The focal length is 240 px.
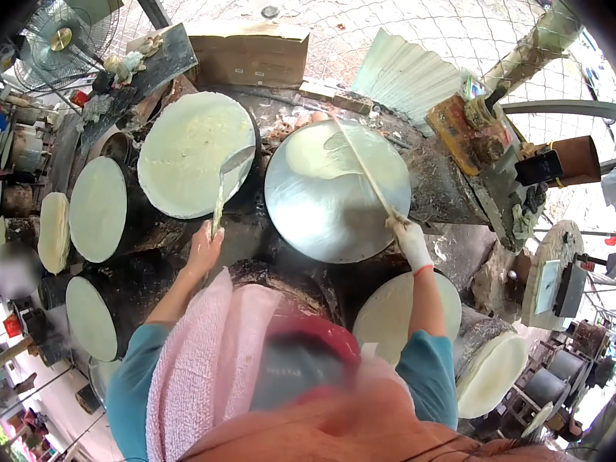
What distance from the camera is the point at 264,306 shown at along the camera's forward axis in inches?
12.46

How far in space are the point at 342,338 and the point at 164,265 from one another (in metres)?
1.09

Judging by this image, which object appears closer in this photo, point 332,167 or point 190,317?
point 190,317

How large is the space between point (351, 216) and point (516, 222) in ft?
1.65

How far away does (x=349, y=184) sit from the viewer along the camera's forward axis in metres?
0.60

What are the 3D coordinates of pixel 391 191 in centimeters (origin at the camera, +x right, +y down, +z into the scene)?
(21.6, -10.4, 58.5)

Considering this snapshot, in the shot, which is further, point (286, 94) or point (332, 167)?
point (286, 94)

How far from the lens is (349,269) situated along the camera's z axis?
2.702 ft

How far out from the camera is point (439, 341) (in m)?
0.35

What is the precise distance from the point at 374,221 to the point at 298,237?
20.1cm

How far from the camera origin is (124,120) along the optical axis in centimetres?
66.1

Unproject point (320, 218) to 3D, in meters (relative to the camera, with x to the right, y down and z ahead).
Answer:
(0.032, -0.031, 0.604)

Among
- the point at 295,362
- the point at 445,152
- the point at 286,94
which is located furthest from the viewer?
the point at 286,94

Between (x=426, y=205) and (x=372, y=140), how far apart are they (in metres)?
0.35

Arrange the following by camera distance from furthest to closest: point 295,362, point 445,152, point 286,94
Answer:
point 286,94 > point 445,152 > point 295,362

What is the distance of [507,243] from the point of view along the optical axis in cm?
52.0

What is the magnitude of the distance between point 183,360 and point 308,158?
1.748 feet

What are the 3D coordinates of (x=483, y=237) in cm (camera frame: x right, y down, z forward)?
(128.5, 2.2, 138.4)

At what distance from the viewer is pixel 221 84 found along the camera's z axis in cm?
135.3

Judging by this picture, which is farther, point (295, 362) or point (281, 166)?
point (281, 166)

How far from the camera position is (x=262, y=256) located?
1.36 metres

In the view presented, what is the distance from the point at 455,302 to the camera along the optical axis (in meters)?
0.61

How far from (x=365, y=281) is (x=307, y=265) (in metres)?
0.58
